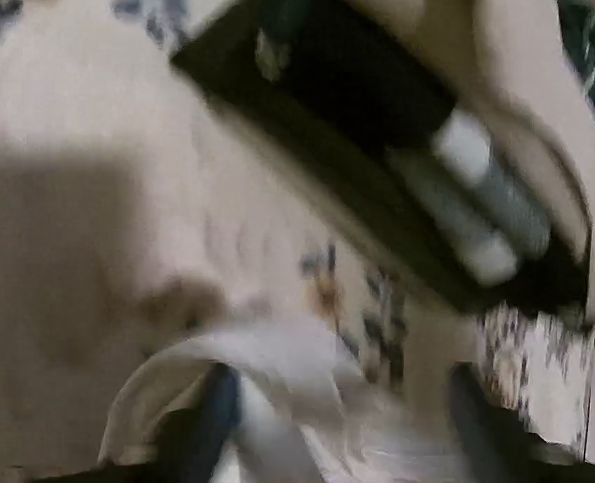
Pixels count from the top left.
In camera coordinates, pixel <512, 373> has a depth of 17.3 inches.
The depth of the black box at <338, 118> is 7.8 inches.
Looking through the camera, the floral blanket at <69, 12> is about 6.6 inches away.
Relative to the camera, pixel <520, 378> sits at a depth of 17.9 inches.
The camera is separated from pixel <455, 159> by 6.9 inches.
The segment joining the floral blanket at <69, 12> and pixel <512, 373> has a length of 20.6 inches.
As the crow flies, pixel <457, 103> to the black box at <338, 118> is 2.2 inches.
